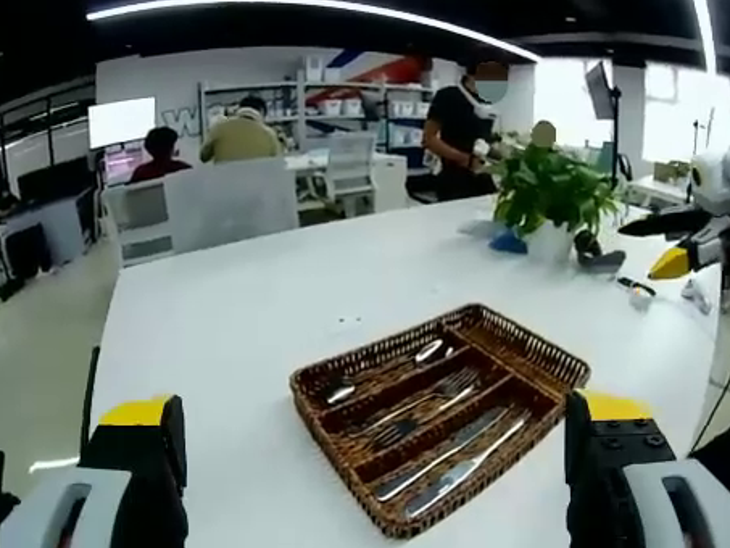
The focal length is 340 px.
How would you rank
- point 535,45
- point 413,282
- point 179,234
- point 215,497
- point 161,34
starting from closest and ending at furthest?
point 215,497 → point 413,282 → point 179,234 → point 161,34 → point 535,45

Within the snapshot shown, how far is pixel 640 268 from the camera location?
78.3 cm

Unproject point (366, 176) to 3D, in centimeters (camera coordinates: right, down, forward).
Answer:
(1.6, -85.4, 290.5)

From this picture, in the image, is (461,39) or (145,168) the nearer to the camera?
(145,168)

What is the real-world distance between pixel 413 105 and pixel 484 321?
5.338m

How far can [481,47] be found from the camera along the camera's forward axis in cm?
487.8

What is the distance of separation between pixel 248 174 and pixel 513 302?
929mm

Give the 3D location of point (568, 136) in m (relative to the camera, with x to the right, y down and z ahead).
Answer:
(3.189, -2.103, 4.312)

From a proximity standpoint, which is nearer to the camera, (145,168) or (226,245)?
(226,245)

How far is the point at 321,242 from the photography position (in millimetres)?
1017

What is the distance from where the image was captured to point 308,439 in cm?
38.2

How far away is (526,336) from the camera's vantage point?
491 millimetres

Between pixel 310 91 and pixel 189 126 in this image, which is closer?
pixel 189 126

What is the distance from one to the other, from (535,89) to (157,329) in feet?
19.774

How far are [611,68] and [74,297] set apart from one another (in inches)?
287.37

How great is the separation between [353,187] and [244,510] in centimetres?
278.9

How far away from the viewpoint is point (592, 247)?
2.606ft

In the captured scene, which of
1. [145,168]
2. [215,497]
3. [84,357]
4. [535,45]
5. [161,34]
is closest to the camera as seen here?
[215,497]

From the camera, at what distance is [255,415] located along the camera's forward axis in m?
0.414

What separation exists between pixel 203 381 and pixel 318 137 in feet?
17.120

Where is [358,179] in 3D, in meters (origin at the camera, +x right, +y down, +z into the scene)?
(-0.054, -0.815, 2.873)

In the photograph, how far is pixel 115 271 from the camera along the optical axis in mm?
2717

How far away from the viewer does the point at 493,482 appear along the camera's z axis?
1.016 ft
